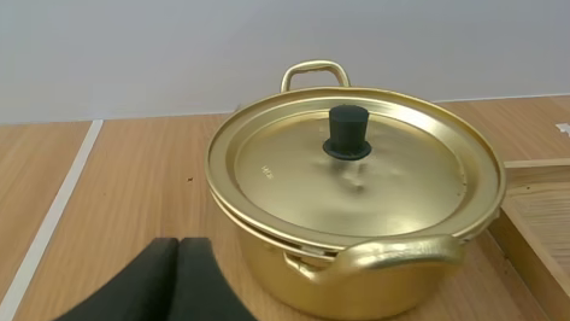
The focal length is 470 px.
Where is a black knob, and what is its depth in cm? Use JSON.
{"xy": [348, 130], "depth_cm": 26.4}
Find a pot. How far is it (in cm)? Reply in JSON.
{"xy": [356, 268], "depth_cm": 20.6}
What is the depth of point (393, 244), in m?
0.205
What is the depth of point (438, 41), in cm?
45.3
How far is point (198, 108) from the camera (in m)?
0.495
